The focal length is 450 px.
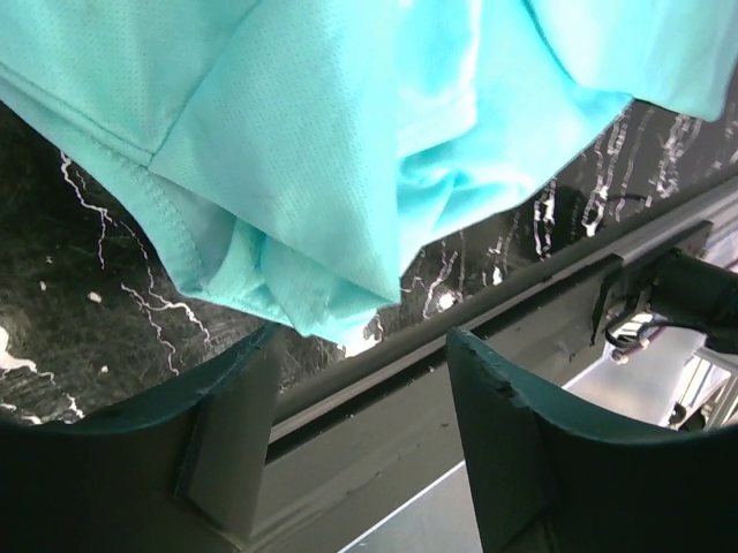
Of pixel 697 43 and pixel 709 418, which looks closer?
pixel 697 43

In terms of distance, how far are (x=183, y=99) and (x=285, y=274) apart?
6.5 cm

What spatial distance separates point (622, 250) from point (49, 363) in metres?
0.421

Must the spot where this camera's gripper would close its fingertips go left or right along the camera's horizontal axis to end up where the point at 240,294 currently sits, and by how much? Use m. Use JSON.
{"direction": "left", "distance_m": 0.048}

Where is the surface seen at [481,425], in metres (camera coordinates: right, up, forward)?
(0.027, -0.035, 0.110)

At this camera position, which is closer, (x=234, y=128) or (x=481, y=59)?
(x=234, y=128)

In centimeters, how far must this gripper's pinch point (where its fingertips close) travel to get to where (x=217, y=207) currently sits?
7.1

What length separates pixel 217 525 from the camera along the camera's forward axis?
0.089m

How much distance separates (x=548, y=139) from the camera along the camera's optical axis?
0.693 ft

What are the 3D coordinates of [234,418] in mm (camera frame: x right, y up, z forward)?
(-30, -30, 98)

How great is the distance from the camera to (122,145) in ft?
0.452

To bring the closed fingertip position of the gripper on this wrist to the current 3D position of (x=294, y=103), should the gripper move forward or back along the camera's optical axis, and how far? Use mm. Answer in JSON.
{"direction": "back", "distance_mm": 23}

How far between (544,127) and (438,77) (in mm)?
68

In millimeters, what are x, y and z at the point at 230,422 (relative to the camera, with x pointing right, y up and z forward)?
(-30, -30, 96)

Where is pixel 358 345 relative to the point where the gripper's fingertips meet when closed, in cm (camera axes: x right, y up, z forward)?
(-0.5, -1.5, 8.9)

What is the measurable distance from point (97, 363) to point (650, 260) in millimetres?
445

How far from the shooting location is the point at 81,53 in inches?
4.80

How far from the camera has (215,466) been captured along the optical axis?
8.7cm

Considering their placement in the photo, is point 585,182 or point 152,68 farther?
point 585,182

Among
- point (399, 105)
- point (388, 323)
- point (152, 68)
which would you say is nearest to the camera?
point (152, 68)

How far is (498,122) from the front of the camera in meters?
0.192

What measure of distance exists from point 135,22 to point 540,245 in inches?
10.30

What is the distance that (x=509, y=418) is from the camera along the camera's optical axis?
0.089m

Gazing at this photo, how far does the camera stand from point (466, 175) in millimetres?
202

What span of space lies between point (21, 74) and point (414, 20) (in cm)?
11.6

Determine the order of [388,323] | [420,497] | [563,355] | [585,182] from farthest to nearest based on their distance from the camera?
[563,355], [420,497], [585,182], [388,323]

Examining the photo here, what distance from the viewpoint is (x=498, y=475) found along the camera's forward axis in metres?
0.095
